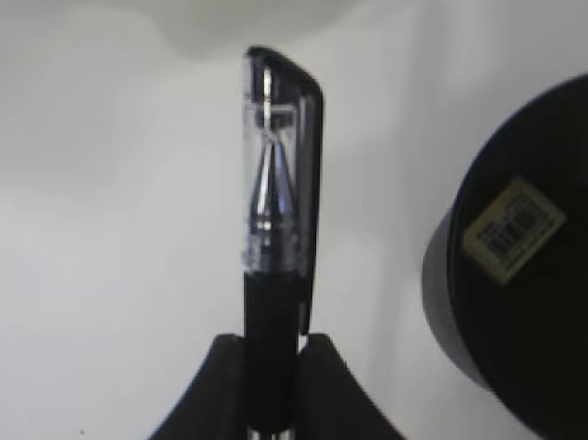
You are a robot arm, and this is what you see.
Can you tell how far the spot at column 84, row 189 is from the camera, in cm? I'd say 25.8 cm.
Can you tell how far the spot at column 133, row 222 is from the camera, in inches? The camera is 10.0 in from the spot at column 133, row 222.
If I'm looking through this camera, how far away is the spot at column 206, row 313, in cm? About 24.4 cm.
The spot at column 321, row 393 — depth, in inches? The depth is 3.7 in.
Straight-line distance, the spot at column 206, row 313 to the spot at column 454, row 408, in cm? 9.8 cm or so.
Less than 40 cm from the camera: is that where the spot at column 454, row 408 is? yes
